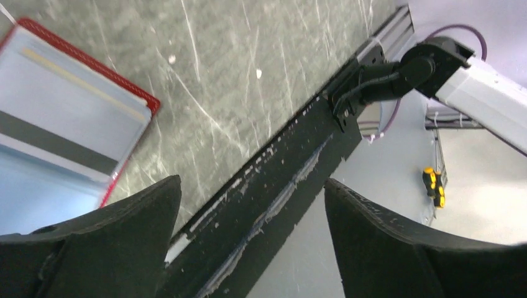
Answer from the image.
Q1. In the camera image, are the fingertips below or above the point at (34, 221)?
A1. above

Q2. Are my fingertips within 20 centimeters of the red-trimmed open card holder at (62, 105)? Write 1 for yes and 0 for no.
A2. 1

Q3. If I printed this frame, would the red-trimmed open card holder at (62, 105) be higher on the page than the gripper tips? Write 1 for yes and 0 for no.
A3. 1

